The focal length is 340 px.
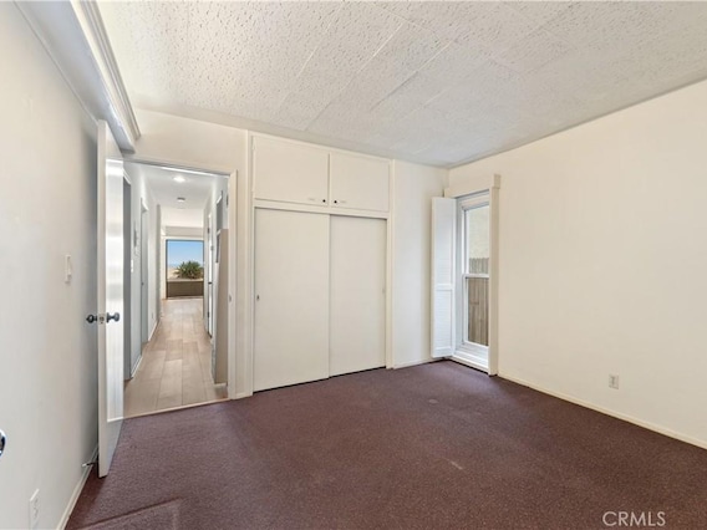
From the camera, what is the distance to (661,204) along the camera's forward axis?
2389 millimetres

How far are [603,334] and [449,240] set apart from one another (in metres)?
1.94

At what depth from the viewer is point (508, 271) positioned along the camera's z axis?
3606 mm

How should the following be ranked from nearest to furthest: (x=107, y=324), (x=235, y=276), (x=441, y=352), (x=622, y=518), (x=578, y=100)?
(x=622, y=518) < (x=107, y=324) < (x=578, y=100) < (x=235, y=276) < (x=441, y=352)

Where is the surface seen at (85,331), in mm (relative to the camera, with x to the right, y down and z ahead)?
(-1557, 389, 2064)

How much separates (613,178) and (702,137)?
1.87 ft

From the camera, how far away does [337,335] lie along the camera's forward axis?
3779 millimetres

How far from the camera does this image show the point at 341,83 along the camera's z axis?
2386mm

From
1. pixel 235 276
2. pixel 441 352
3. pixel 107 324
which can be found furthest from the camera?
pixel 441 352

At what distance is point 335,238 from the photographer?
12.4 ft

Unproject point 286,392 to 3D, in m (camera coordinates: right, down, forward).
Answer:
(-0.63, 1.22, 3.29)

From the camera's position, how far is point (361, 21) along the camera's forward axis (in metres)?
1.77

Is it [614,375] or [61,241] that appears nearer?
[61,241]

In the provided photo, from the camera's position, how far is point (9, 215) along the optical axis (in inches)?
48.5

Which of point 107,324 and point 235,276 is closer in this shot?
point 107,324

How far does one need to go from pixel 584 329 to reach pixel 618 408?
2.15ft

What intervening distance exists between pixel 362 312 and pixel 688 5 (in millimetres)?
3346

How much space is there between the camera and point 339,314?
3799mm

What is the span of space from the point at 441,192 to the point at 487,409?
8.75 ft

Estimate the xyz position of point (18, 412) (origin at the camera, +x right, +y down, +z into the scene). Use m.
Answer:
(-1.20, 0.53, 1.28)

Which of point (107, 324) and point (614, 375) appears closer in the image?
point (107, 324)

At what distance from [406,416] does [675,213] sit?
2.50 m

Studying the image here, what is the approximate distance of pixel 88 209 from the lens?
2195 millimetres
